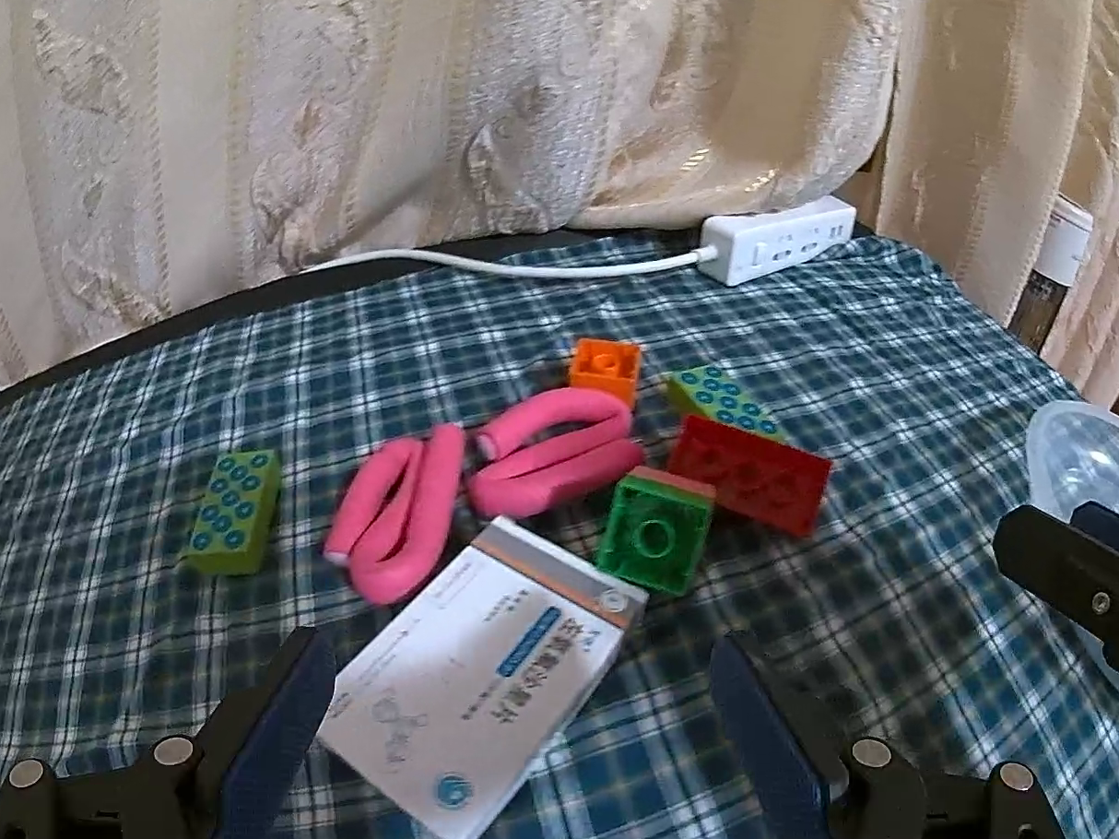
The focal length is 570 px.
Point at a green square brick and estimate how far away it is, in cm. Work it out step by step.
Pixel: (652, 533)
Endpoints: (607, 517), (704, 546)
Span in pixels = √((704 − 607)² + (546 − 517)²) = 101 px
Actual span ≈ 3.3 cm
Distance from the camera = focal length × actual span ÷ span in pixels = 570 × 3.3 ÷ 101 = 18.6 cm
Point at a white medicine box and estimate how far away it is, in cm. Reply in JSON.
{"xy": [484, 707], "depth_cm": 15.5}
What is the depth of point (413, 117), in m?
0.30
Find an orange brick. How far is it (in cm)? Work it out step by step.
Pixel: (606, 371)
Endpoints: (568, 365), (639, 376)
Span in pixels = √((639 − 568)² + (376 − 365)²) = 72 px
Actual span ≈ 3.5 cm
Distance from the camera = focal length × actual span ÷ span in pixels = 570 × 3.5 ÷ 72 = 27.7 cm
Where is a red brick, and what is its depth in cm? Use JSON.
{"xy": [748, 476], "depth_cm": 21.0}
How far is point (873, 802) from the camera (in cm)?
5.8
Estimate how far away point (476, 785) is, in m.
0.14
